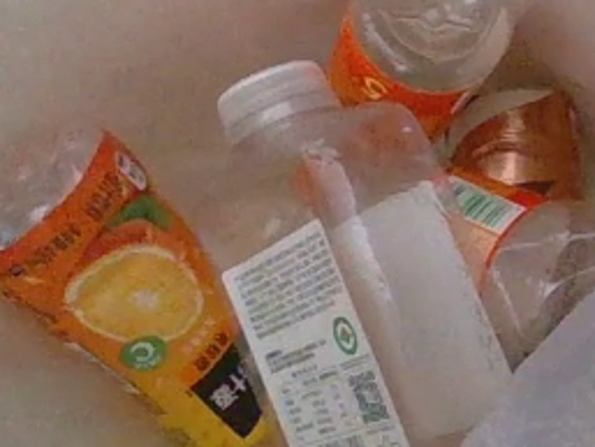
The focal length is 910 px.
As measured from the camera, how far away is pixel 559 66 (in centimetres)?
35.0

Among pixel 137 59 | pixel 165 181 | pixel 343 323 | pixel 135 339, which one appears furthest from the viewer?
pixel 165 181

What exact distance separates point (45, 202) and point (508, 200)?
0.509ft

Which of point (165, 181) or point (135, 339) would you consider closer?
point (135, 339)

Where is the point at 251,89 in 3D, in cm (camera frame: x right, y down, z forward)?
(-1.5, -4.5, 30.7)

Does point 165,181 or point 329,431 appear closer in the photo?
point 329,431

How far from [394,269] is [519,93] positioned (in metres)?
0.134

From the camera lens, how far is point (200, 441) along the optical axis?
13.57 inches

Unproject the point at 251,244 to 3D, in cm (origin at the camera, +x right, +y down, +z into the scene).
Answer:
(-1.5, 0.7, 31.3)

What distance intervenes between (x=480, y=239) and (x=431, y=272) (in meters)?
0.026

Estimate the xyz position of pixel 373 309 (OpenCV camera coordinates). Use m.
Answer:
(0.024, 0.026, 0.281)

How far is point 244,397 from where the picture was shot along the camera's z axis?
1.117ft

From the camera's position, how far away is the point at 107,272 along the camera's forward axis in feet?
0.996

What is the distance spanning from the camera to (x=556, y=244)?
1.009 ft

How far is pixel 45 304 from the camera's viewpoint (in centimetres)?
30.4

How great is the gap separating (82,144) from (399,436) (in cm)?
14.0

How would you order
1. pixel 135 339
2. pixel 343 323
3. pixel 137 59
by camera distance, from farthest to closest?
1. pixel 137 59
2. pixel 135 339
3. pixel 343 323

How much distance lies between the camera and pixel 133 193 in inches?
12.19

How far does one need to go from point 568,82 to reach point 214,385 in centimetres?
18.2

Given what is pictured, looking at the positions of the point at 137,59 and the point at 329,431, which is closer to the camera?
the point at 329,431

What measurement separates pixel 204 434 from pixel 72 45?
0.151 meters

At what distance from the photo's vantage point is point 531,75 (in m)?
0.375

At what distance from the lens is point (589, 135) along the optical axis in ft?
1.249
